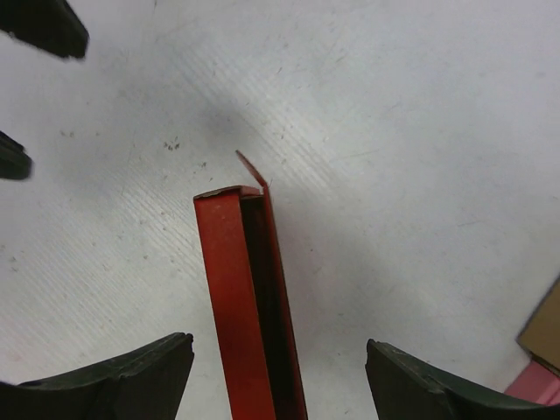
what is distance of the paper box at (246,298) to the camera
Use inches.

approx. 5.9 in

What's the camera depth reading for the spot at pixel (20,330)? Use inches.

approx. 9.7 in

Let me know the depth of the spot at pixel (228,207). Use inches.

approx. 5.9 in

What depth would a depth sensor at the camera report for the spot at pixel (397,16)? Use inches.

approx. 9.1 in

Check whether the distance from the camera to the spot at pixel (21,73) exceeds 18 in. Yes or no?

no

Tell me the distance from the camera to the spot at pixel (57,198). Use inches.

approx. 9.5 in

